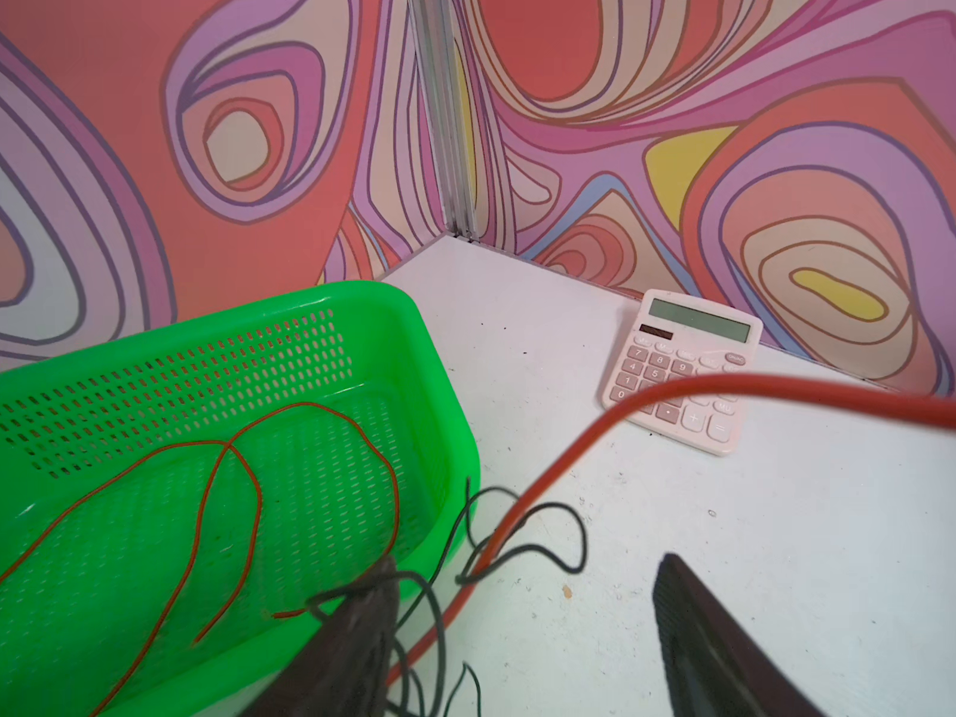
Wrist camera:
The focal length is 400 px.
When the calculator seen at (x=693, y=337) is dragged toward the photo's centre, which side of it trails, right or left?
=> right
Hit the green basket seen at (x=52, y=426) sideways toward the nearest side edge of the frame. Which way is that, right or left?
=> left
